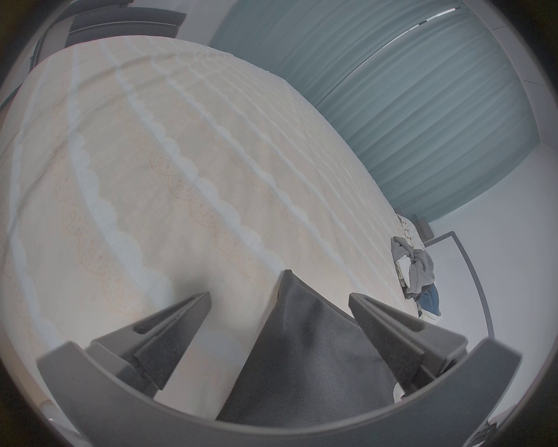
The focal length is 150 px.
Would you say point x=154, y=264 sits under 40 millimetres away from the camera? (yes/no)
No
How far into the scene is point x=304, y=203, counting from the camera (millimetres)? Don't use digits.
Two hundred five millimetres
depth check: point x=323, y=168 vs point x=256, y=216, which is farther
Point x=323, y=168
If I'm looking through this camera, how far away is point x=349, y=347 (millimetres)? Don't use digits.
One hundred twenty millimetres
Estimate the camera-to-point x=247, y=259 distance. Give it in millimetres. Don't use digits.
One hundred seventeen millimetres
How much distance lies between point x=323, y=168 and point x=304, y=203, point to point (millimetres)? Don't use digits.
One hundred sixty-four millimetres
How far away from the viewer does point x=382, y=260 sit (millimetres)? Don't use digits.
Three hundred thirty-four millimetres
